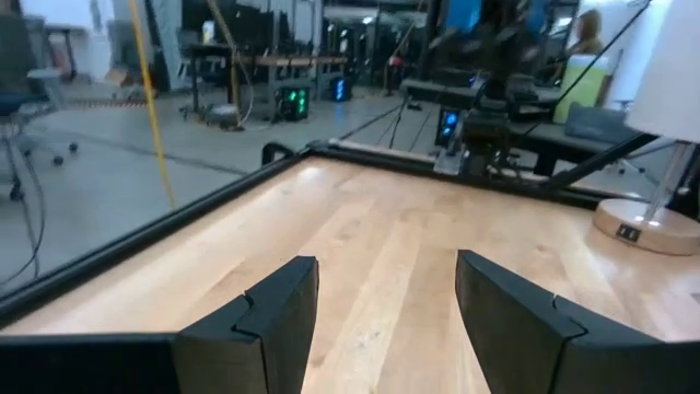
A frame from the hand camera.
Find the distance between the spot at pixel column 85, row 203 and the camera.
Somewhere near 92.1in.
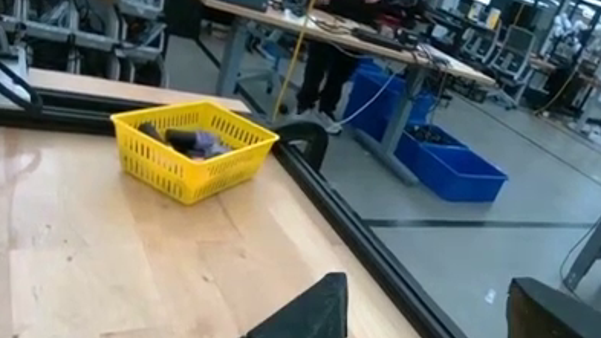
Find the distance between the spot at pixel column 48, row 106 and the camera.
Somewhere near 23.3in.
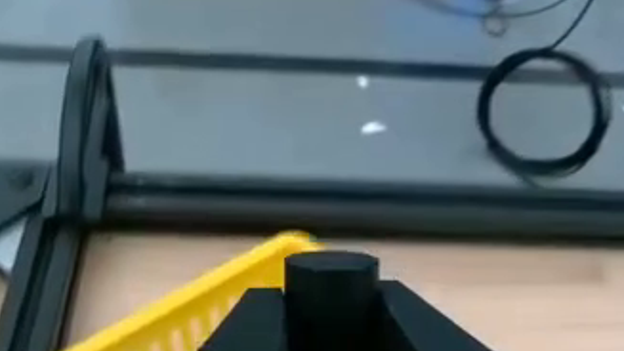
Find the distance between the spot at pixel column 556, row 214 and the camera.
Somewhere near 10.7in.
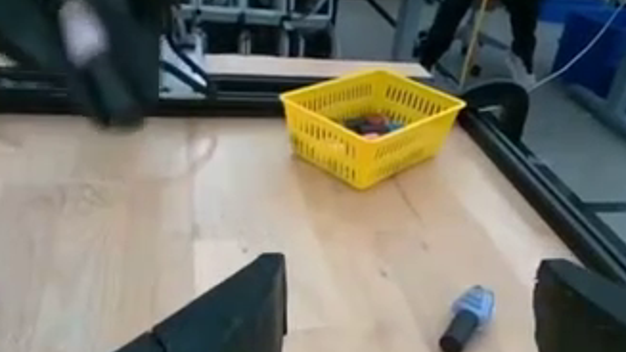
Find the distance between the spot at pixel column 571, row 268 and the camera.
Somewhere near 3.7in.
